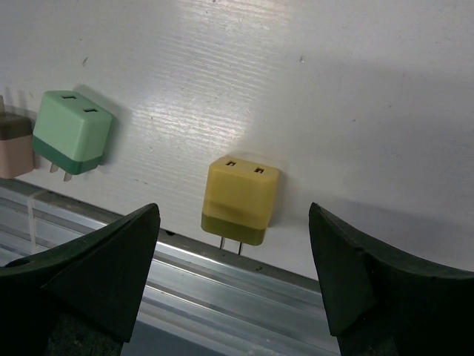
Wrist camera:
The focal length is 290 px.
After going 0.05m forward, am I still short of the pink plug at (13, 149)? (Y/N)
Y
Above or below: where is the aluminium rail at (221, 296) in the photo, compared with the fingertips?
below
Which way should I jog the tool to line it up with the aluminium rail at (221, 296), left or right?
left
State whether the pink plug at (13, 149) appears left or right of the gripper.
left
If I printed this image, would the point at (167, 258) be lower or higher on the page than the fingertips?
lower
